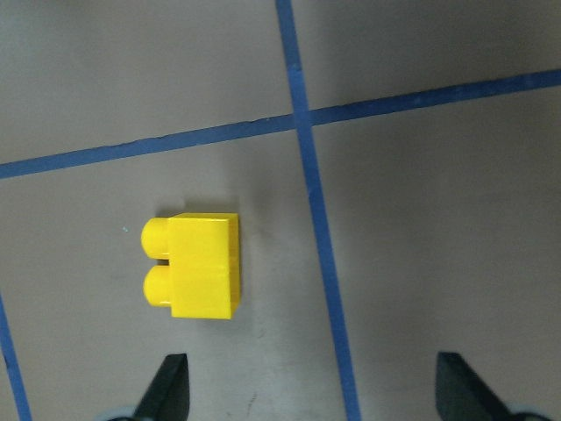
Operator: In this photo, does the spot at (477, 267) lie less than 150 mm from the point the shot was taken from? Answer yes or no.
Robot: No
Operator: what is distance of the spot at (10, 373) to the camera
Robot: 296 mm
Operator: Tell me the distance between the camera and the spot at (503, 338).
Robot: 269 mm
